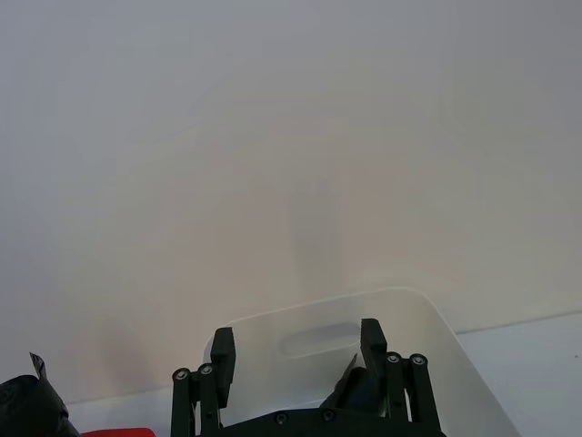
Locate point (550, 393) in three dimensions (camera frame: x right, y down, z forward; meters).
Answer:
(0.243, 0.162, 0.329)

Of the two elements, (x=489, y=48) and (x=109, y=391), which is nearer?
(x=489, y=48)

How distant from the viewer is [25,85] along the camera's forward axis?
9.77 inches

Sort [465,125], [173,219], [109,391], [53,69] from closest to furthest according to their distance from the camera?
1. [53,69]
2. [465,125]
3. [173,219]
4. [109,391]

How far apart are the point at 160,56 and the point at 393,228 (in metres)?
0.232

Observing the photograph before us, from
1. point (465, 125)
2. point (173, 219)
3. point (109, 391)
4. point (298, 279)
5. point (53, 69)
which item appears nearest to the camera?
point (53, 69)

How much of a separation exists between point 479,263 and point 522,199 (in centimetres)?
7.2

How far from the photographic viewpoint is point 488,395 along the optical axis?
219 mm

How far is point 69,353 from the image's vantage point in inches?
14.87

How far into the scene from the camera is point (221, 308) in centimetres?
35.8

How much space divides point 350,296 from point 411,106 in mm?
164

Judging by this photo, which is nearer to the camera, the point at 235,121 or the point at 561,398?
the point at 235,121

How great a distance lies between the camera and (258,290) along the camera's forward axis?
1.147 ft

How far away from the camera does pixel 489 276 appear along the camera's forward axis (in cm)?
35.5

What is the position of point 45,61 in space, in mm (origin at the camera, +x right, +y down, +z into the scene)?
(-166, -107, 242)

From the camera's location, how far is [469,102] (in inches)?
10.57

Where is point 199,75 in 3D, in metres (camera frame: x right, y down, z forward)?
(-0.063, -0.101, 0.251)

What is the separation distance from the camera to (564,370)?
0.345 meters

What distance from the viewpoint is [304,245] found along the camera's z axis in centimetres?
32.6

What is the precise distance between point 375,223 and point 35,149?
27.9 cm

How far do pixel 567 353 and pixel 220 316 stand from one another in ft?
1.156

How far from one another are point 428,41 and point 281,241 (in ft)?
0.633
